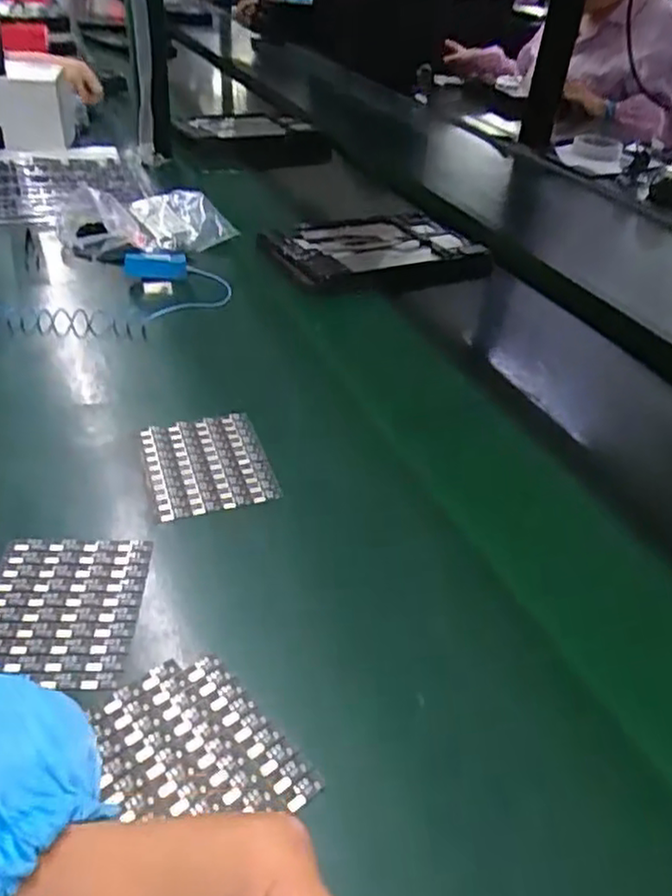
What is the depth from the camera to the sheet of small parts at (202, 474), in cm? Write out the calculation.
Edge pixels: (145, 480), (267, 456)
True size across the line of sight: about 8.5 cm
Size in pixels = sqrt((267 - 145)^2 + (480 - 456)^2) = 124 px
Focal length: about 680 px
Depth = focal length * true size / size in pixels = 680 * 8.5 / 124 = 46.6 cm
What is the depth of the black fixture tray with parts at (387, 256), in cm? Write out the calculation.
Edge pixels: (278, 263), (482, 244)
True size across the line of sight: about 24.1 cm
Size in pixels = sqrt((482 - 278)^2 + (263 - 244)^2) = 205 px
Depth = focal length * true size / size in pixels = 680 * 24.1 / 205 = 79.9 cm
